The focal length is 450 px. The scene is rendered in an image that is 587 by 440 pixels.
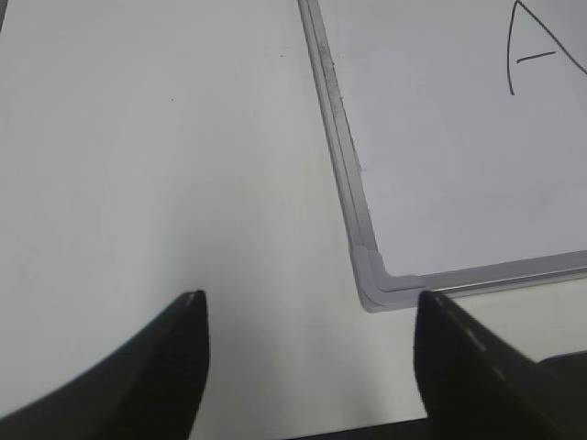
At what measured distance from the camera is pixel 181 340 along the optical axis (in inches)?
3.89

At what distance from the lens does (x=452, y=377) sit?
93 mm

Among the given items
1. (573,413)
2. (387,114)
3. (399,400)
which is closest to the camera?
(573,413)

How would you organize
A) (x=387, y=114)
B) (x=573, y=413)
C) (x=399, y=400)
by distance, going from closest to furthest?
(x=573, y=413) → (x=399, y=400) → (x=387, y=114)

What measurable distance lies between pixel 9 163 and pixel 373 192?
33.4cm

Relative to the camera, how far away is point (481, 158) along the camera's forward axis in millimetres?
374

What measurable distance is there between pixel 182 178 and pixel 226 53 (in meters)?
0.148

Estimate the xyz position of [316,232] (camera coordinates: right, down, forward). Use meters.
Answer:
(0.019, 0.022, 0.362)

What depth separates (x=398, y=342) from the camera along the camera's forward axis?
318 mm

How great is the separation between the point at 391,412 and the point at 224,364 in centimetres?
11.8

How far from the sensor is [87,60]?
0.476 metres

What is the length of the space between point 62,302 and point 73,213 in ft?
0.259

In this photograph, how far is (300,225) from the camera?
0.366 m

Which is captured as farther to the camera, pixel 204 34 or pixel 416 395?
pixel 204 34

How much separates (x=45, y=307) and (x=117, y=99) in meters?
0.207

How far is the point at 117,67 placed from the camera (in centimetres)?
46.6

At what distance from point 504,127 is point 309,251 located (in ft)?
0.647

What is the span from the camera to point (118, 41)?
1.588ft

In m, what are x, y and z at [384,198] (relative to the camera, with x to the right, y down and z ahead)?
(0.074, -0.005, 0.366)

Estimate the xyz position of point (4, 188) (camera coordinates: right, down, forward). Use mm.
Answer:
(-260, -15, 409)

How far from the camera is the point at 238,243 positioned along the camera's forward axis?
36.4 centimetres

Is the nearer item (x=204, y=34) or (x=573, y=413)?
(x=573, y=413)

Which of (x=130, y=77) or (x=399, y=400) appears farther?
(x=130, y=77)
